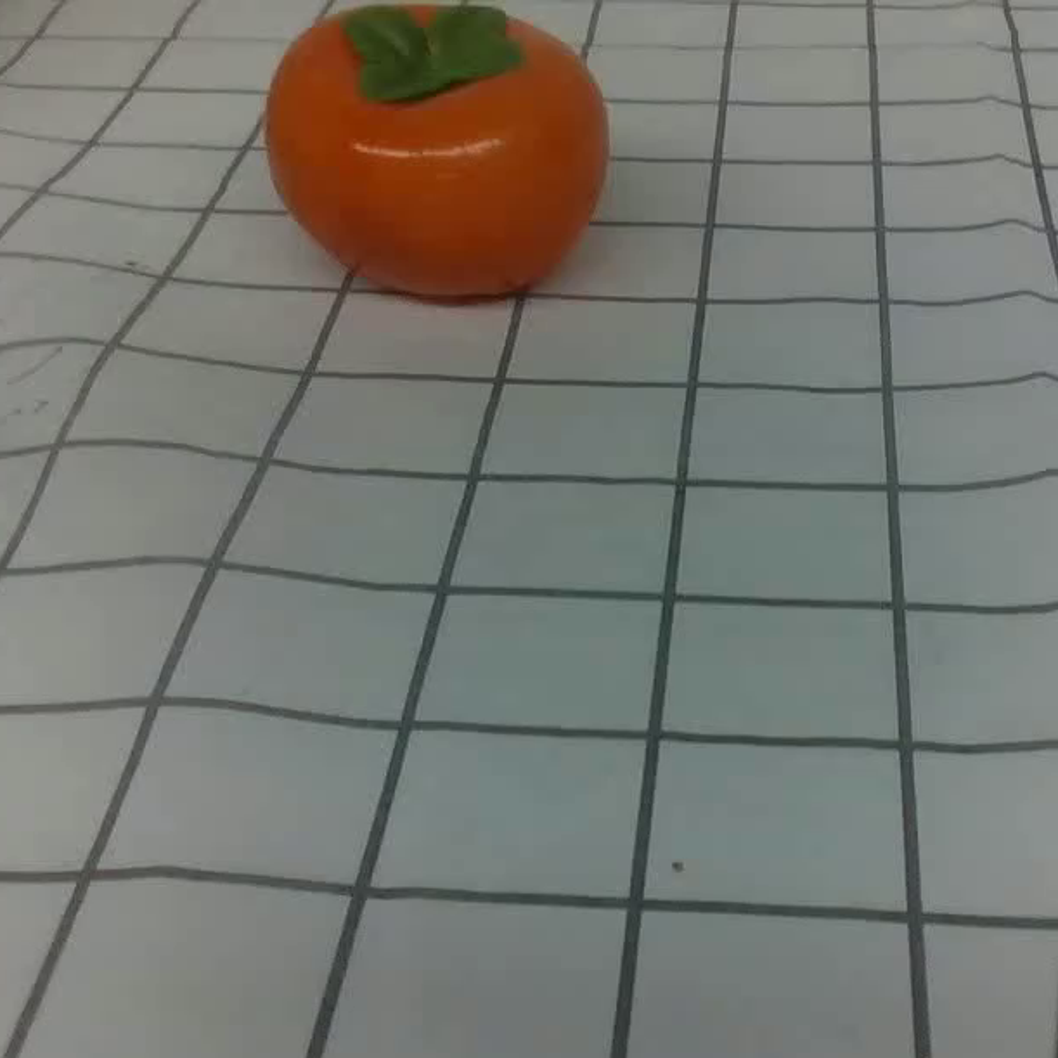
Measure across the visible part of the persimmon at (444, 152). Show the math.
Physical size ≈ 8.3 cm
Opposite edges: (269, 152), (605, 152)
Size in the image = 605 − 269 = 336 px
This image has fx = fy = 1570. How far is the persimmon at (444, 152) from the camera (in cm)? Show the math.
Distance from the camera = focal length × physical size / size in the image = 1570 × 8.3 / 336 = 38.8 cm
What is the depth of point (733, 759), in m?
0.295
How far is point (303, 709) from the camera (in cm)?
30.6
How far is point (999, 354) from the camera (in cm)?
39.1
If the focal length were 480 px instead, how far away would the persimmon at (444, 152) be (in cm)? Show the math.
Distance from the camera = focal length × physical size / size in the image = 480 × 8.3 / 336 = 11.9 cm
